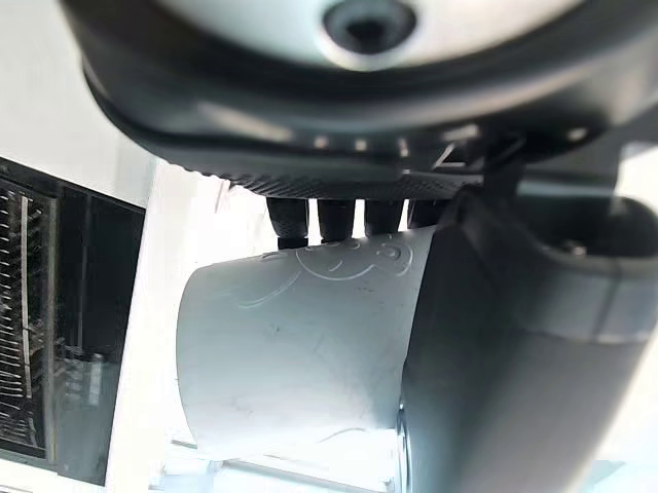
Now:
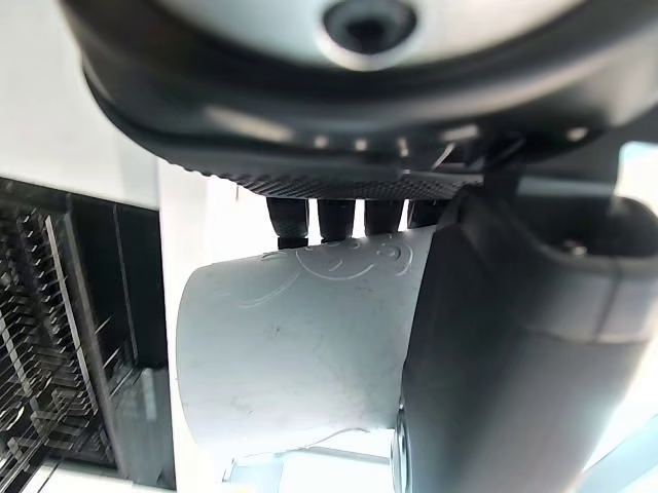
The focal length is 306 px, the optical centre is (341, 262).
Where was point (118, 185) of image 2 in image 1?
[110, 179]
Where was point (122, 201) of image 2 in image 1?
[111, 195]
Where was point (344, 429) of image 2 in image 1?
moved
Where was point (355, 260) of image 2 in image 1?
moved
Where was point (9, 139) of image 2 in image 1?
[20, 129]
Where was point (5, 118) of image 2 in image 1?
[21, 112]
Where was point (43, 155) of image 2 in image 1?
[48, 146]
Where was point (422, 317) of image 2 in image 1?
on the gripper
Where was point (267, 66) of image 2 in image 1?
on the gripper
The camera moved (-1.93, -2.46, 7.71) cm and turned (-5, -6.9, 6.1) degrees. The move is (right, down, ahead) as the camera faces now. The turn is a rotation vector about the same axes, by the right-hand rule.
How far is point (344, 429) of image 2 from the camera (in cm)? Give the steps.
Same point in image 1: it moved, so can't triangulate
Depth by eye ≈ 8.4 cm
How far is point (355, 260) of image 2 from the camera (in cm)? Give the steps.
Same point in image 1: it moved, so can't triangulate
Depth by eye ≈ 9.8 cm
